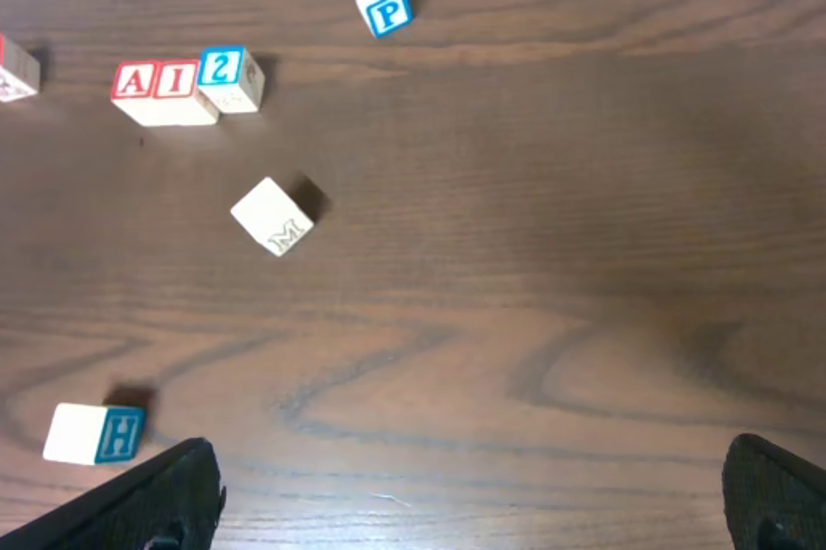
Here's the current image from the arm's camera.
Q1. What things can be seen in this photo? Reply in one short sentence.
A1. Several small lettered or numbered blocks lie on a wooden surface, with two dark gripper fingers at the bottom corners.

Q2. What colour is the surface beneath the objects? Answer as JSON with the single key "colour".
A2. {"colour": "brown"}

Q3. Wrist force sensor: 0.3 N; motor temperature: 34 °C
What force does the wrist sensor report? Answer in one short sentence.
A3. The wrist sensor reports a force of 0.3 N.

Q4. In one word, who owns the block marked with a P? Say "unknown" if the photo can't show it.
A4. Unknown

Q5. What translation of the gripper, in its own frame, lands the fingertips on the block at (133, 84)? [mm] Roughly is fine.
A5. 220 millimeters to the left; 51 millimeters up; 292 millimeters forward

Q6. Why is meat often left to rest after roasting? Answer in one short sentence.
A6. Resting helps the meat keep more of its juices when it is cut.

